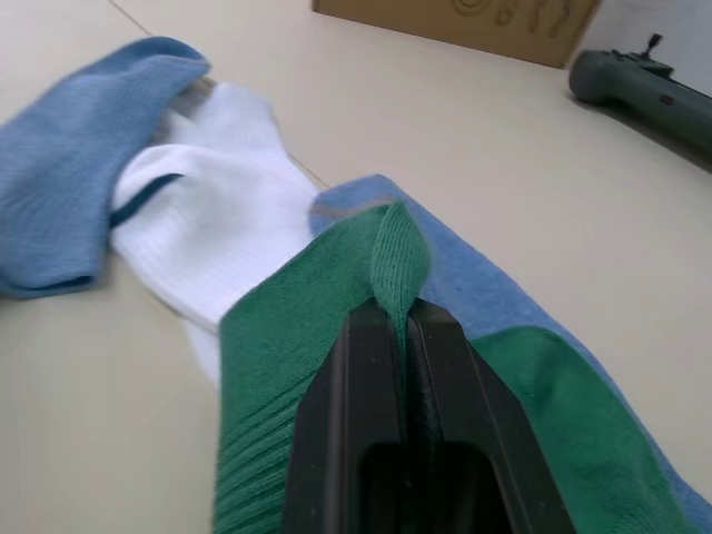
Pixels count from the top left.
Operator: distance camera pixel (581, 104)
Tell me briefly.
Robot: Around 0.395 m.
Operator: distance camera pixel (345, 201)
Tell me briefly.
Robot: Around 0.195 m.
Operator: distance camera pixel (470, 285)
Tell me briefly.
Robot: Around 0.173 m.
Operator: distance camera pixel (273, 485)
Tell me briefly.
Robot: Around 0.082 m.
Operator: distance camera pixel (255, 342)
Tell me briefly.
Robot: Around 0.116 m.
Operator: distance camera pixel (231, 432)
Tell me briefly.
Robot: Around 0.100 m.
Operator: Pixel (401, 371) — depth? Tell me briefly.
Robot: It's roughly 0.074 m from the lens.
